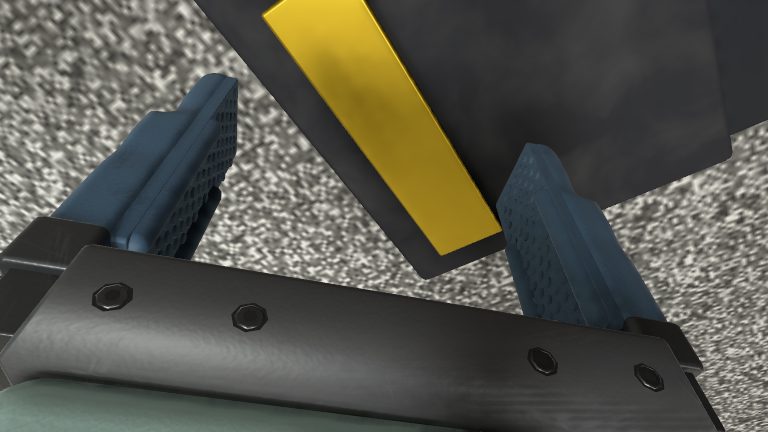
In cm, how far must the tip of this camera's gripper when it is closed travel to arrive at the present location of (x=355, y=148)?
13.5

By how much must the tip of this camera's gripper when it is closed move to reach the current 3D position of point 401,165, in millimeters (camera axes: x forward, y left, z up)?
(128, -13, 8)

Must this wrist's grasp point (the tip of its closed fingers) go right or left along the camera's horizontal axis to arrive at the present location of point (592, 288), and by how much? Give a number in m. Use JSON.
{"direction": "right", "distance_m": 0.048}

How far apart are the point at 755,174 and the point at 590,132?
240mm

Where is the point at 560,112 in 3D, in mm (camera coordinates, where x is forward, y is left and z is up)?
(266, -106, 62)

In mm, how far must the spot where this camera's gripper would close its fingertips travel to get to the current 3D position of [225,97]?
52

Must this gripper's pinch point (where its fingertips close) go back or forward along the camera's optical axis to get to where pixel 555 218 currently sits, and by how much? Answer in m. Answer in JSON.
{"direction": "back", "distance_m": 0.034}

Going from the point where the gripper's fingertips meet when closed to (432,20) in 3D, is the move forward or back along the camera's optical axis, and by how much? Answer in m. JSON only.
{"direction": "forward", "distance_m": 0.083}

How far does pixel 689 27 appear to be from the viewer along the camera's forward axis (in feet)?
0.770

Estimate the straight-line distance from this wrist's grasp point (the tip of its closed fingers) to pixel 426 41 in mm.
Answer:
118

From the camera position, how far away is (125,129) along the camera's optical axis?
1.246 feet

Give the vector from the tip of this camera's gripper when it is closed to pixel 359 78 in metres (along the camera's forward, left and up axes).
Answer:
(0.093, 0.012, 0.053)

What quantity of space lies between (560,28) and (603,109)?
2.33 inches

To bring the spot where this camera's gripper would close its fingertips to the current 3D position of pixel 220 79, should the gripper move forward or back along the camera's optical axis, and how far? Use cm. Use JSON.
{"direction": "back", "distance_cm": 2.0}

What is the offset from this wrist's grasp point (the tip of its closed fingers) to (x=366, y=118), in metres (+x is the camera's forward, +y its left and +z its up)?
(0.108, 0.009, 0.034)

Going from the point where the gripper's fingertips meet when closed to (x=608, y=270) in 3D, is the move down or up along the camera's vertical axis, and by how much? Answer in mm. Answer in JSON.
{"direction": "down", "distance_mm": 36}

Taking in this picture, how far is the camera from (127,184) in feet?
0.289

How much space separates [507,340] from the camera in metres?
0.068

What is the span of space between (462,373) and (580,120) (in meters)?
0.248

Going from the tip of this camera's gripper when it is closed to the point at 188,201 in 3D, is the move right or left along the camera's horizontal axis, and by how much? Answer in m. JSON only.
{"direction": "left", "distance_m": 0.046}
